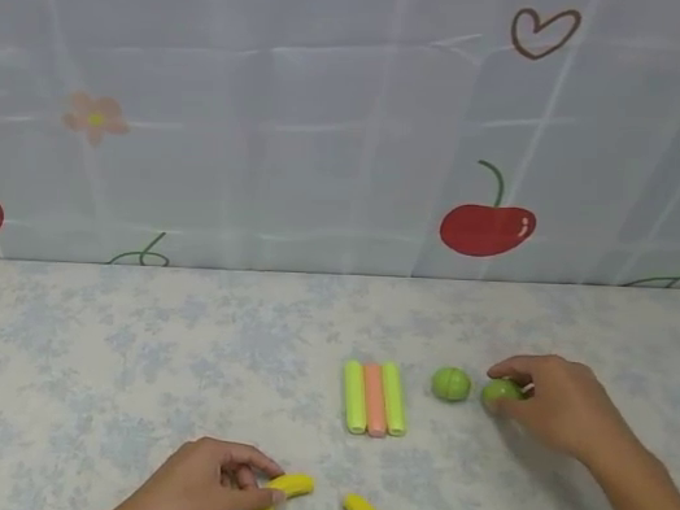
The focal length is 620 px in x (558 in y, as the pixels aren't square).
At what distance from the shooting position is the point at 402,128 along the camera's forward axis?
25.13 inches

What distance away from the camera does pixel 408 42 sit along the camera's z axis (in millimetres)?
573

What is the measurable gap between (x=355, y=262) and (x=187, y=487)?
14.98 inches

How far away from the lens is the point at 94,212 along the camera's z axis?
2.290ft

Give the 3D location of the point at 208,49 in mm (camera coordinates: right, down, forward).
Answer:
(-118, -210, 557)

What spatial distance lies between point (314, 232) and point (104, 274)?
272mm

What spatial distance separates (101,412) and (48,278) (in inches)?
9.42

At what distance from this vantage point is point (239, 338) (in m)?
0.696

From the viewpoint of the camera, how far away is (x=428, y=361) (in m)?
0.701

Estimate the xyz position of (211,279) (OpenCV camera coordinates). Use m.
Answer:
(-0.157, 0.033, 0.756)

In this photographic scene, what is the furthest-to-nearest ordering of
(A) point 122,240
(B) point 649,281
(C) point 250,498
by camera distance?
(B) point 649,281, (A) point 122,240, (C) point 250,498

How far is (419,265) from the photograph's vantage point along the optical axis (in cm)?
78.0

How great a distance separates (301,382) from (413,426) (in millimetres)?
115

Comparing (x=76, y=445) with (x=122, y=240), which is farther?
(x=122, y=240)

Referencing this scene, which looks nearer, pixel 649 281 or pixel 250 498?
pixel 250 498

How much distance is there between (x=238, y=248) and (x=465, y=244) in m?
0.258

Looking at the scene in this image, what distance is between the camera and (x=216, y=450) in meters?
0.514

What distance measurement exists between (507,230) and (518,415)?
24.0 centimetres

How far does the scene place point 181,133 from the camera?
62.3 centimetres

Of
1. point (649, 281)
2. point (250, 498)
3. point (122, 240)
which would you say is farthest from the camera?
point (649, 281)

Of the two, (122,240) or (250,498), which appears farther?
(122,240)

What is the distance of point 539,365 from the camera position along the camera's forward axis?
0.590 metres

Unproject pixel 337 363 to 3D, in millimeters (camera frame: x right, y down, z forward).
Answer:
(-4, 128, 680)
